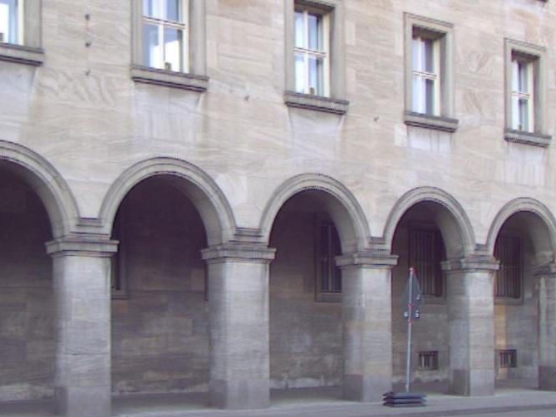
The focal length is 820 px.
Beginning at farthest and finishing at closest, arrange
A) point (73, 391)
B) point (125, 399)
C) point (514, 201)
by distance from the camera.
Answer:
point (514, 201) > point (125, 399) > point (73, 391)

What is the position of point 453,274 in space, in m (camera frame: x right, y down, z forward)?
(4.44, 1.68, 22.01)

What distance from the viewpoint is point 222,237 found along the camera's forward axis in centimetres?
1736

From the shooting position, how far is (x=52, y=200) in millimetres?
15254

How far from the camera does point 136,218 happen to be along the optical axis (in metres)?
20.0

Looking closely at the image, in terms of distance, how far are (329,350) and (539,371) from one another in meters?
5.88

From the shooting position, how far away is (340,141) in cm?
1960

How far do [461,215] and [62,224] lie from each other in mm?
10915

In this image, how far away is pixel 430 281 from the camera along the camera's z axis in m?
26.2

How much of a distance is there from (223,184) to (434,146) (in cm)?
645

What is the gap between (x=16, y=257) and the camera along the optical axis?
17931 millimetres

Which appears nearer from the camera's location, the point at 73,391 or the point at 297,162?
the point at 73,391

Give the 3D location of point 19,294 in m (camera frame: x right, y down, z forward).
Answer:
(-5.85, 1.83, 17.92)

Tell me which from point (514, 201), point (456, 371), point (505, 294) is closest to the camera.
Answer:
point (456, 371)

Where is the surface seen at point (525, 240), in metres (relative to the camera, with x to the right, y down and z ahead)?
(8.13, 1.13, 28.95)

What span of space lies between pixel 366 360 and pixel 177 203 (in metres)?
5.98

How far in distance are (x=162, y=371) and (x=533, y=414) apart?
335 inches

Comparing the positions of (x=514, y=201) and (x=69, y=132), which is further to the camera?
(x=514, y=201)

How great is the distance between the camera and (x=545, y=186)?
78.8ft

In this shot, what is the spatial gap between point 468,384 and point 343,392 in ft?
12.7

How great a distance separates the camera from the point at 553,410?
17357 mm

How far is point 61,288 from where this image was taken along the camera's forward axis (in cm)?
1502

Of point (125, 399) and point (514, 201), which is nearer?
point (125, 399)
